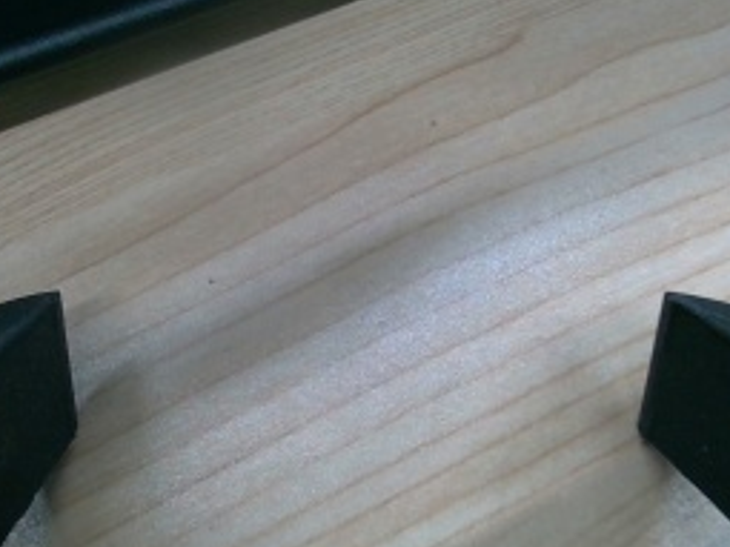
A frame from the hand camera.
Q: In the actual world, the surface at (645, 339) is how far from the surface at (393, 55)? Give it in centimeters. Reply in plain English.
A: ~8.7 centimetres
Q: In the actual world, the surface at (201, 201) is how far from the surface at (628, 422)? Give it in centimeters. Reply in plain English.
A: ~9.8 centimetres
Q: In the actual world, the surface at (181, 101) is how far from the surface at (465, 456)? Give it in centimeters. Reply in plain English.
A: ~10.1 centimetres
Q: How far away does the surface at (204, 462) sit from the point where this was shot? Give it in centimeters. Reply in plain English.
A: About 11.3 centimetres.
